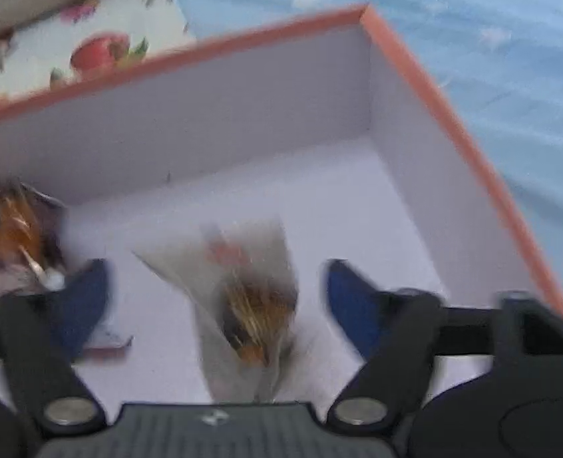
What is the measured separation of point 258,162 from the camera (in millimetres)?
379

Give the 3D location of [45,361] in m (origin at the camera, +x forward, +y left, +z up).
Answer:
(0.068, 0.035, -0.021)

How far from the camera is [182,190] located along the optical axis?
1.220 ft

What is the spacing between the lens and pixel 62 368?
0.220ft

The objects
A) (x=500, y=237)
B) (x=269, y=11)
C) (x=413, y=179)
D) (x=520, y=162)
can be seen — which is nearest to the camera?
(x=500, y=237)

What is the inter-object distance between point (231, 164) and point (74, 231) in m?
0.13

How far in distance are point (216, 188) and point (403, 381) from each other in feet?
1.02

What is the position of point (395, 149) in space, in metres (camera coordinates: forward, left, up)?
(0.332, -0.079, 0.053)

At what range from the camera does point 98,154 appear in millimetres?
333

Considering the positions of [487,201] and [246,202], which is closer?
[487,201]

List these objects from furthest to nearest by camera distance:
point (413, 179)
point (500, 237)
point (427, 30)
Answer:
point (427, 30)
point (413, 179)
point (500, 237)

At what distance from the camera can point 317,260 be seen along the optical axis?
331mm

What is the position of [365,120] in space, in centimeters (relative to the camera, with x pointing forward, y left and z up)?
(36.9, -6.5, 8.2)

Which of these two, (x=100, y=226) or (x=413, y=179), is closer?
(x=413, y=179)

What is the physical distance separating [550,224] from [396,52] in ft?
0.56

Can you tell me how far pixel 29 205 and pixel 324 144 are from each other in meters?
0.23

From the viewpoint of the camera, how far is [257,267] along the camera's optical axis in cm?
13.7

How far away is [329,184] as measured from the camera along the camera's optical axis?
36.3cm

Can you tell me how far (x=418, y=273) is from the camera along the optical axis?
317 mm

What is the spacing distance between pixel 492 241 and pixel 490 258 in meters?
0.01

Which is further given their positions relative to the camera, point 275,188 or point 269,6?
point 269,6

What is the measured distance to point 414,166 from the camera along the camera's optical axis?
30.5 cm

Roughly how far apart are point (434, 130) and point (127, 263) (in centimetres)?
22.4
